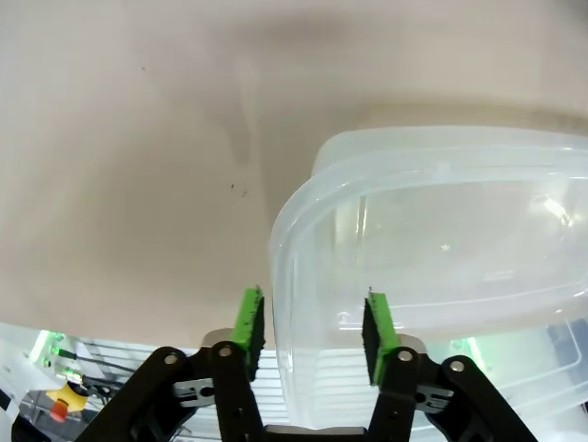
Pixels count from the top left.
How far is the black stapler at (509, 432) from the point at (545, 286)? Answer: I can't spot any black stapler.
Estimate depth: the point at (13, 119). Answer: About 17.2 centimetres.
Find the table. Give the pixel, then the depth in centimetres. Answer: (134, 137), 18.4 centimetres
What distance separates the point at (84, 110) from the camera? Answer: About 17.4 centimetres.
